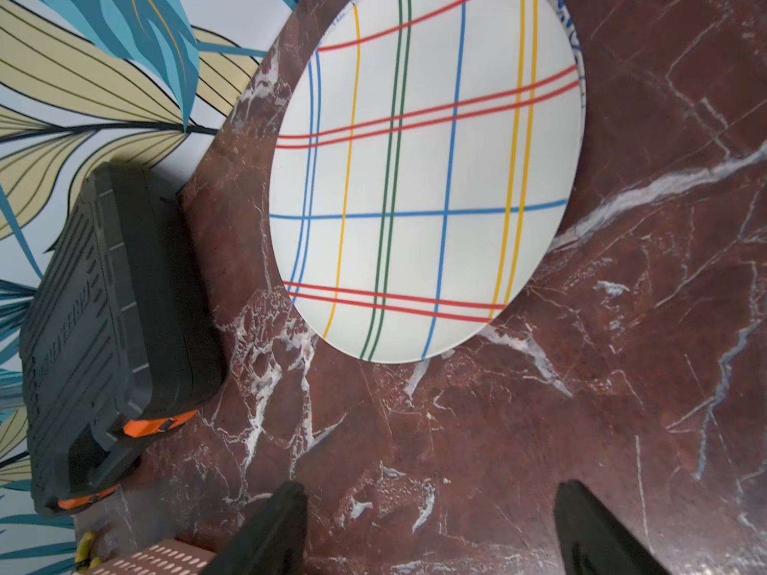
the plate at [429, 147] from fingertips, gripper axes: left by 0 cm, up by 7 cm, forward by 19 cm
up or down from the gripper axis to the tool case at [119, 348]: down
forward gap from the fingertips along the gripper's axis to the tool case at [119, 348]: 20 cm
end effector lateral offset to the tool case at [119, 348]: left by 29 cm
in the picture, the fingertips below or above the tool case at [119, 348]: below
